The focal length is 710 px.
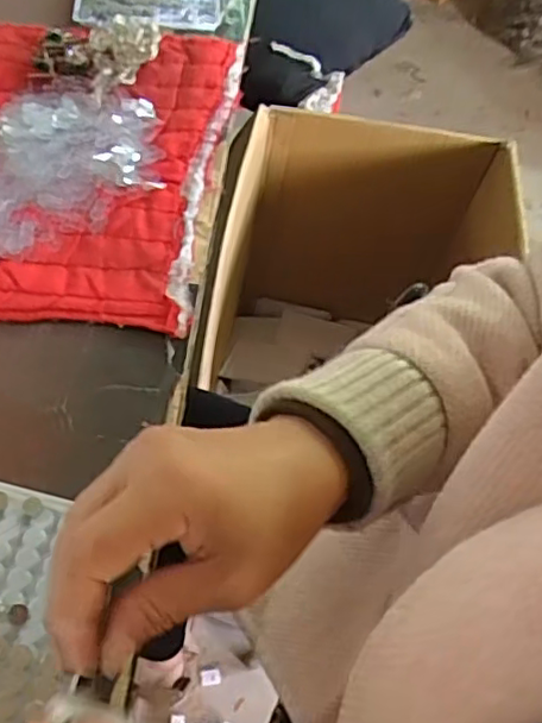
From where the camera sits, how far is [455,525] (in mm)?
280

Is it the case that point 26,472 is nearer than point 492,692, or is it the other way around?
point 492,692

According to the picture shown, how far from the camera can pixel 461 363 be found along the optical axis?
0.338m

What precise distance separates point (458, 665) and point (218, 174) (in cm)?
40.4

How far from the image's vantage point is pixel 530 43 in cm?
190.9

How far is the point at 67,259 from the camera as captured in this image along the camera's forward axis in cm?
47.1

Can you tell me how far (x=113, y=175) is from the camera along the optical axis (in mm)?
512

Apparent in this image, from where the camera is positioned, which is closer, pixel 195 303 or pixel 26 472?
pixel 26 472

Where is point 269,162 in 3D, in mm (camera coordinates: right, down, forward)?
(-8, -274, 991)

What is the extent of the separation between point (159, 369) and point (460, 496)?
0.219 meters

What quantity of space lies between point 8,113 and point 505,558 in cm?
47.7

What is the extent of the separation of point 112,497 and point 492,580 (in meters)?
0.126

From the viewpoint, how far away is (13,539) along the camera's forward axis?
1.207 feet

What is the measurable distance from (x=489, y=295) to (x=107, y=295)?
0.232 metres

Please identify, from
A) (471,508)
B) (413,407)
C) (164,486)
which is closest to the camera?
(164,486)

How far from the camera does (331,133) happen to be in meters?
0.946

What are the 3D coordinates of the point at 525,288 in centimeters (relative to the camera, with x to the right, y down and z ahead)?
(12.7, -3.6, 38.2)

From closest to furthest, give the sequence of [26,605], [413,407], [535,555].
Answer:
[535,555], [413,407], [26,605]

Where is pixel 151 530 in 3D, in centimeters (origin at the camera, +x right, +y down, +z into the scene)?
(-4.2, 5.9, 23.8)

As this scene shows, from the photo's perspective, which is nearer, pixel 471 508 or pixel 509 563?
pixel 509 563

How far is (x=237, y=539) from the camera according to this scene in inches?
9.90

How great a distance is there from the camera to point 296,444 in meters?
0.289
